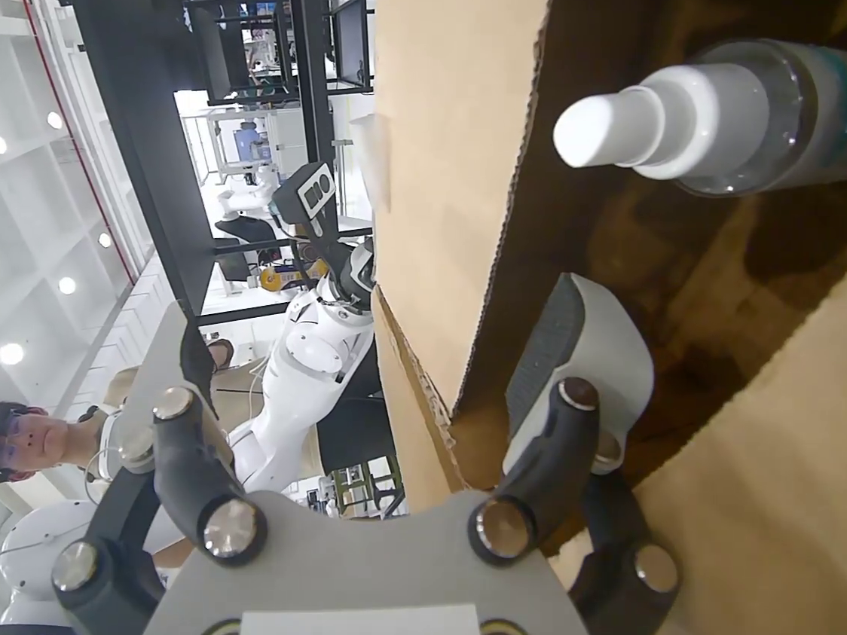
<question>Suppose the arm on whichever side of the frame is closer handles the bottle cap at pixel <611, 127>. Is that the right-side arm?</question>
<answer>yes</answer>
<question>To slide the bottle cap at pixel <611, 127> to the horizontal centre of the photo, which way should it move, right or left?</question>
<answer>left</answer>
